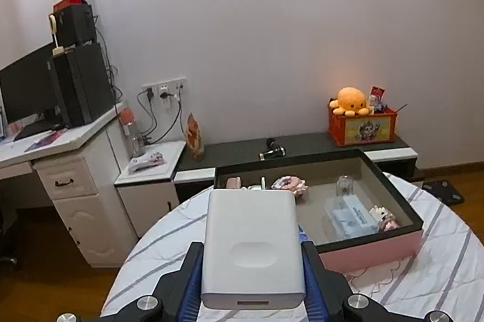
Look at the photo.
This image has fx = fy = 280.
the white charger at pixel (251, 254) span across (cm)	4
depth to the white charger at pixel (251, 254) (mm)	104
